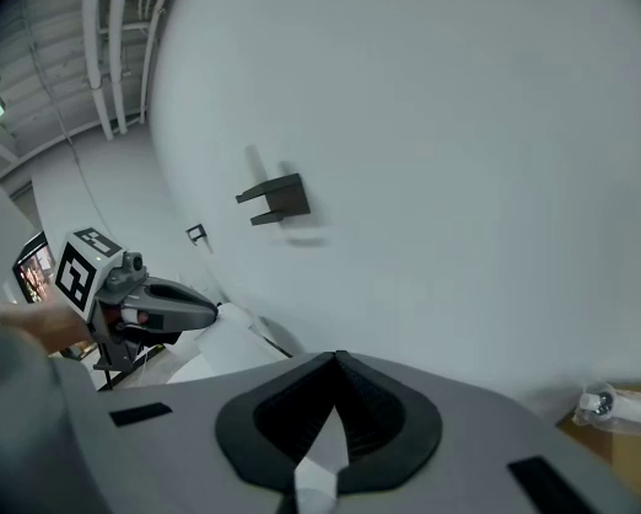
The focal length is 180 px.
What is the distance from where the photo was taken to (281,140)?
397mm

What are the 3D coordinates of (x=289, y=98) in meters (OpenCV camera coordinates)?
(-0.072, -0.335, 0.327)

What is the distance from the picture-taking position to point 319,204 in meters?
0.416

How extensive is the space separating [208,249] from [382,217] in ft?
4.899

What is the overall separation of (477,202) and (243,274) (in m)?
1.077

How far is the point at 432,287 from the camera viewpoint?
0.318 m

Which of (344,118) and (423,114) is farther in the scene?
(344,118)

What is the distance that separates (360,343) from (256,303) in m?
0.790

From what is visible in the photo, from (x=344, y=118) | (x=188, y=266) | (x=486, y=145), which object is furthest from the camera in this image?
(x=188, y=266)

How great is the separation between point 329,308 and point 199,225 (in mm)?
1163

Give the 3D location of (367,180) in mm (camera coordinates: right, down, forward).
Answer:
(83, -139, 312)

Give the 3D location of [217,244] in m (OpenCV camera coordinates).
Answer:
(-0.661, -0.085, 1.127)

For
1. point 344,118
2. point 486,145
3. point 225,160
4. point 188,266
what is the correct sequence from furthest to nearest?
point 188,266, point 225,160, point 344,118, point 486,145

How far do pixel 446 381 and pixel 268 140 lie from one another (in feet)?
2.656

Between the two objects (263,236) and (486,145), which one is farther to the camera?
(263,236)

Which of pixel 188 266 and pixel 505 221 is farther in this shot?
pixel 188 266

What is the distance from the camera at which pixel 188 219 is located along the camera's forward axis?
149.3 cm

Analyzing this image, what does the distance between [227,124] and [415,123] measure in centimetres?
57.5

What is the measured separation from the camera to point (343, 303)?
20.83 inches

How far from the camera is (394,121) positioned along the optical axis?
9.19 inches

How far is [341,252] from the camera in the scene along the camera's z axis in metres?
0.440

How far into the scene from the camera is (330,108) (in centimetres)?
28.7

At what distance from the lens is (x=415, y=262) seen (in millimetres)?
322
